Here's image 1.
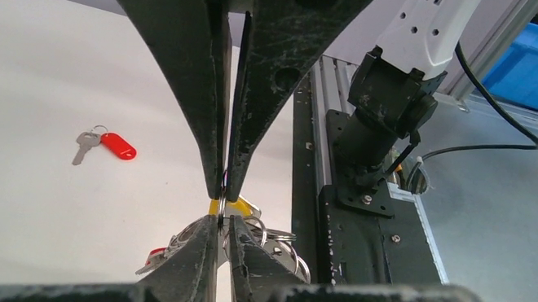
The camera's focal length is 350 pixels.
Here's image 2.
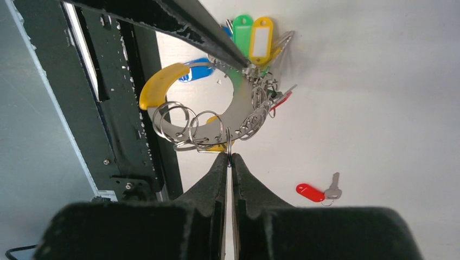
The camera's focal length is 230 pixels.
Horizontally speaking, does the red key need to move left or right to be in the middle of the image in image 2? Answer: left
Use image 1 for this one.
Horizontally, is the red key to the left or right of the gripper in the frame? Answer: left
